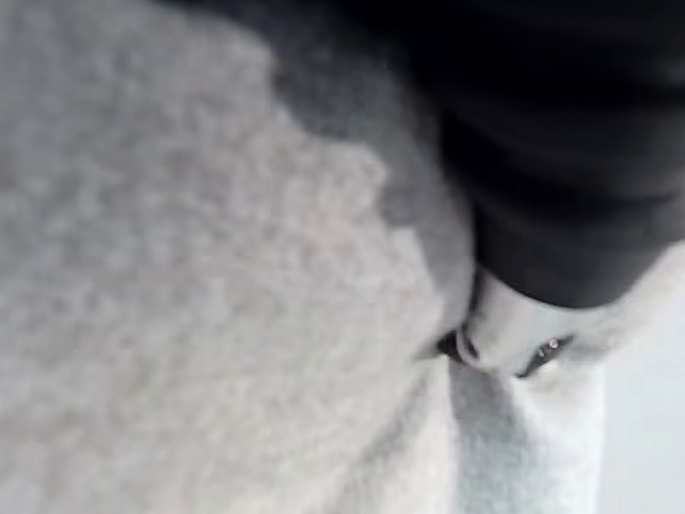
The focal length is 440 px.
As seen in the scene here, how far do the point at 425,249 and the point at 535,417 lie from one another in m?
0.059

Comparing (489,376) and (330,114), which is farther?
(489,376)

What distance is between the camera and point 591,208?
0.060 metres

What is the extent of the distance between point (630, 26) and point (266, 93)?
0.150ft

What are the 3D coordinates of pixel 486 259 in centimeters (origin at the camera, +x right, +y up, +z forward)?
(2.7, -0.1, 8.0)

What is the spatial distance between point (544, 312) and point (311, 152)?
0.167 feet

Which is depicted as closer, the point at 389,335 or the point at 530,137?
the point at 530,137

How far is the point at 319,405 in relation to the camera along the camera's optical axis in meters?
0.080

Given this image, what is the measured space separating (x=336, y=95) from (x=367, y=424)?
0.064 metres

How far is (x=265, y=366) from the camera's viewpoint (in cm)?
7.2

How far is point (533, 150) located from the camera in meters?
0.058

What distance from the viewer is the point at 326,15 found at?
63 mm

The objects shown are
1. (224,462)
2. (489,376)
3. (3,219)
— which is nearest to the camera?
(3,219)

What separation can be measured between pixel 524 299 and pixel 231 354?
51 mm

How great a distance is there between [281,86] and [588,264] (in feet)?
0.180

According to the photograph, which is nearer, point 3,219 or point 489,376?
point 3,219

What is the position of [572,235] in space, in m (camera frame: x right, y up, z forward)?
(0.034, 0.003, 0.063)

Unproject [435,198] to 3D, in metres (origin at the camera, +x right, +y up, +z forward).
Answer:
(0.017, 0.010, 0.076)

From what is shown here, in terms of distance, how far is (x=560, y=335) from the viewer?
0.086 meters

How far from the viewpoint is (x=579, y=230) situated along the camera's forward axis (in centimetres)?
6.3

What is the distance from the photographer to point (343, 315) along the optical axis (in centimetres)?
7.6

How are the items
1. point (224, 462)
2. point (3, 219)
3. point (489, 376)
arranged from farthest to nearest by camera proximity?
point (489, 376) → point (224, 462) → point (3, 219)

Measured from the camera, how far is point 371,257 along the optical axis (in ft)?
0.246
